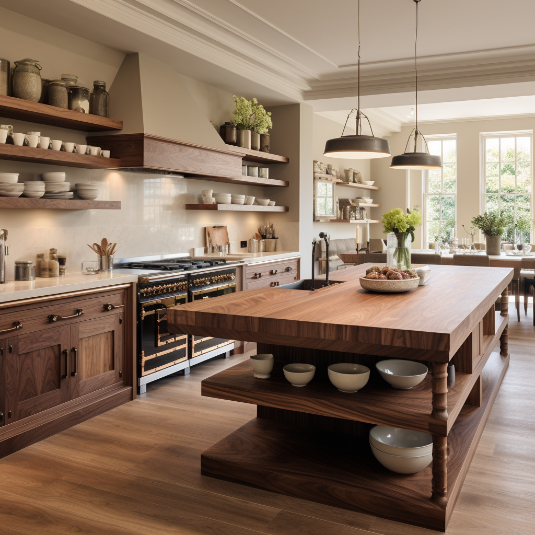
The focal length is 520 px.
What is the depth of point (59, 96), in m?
3.768
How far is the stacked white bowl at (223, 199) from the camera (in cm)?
566.0
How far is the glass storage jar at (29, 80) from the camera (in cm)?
352.0
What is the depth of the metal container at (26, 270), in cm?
348.8
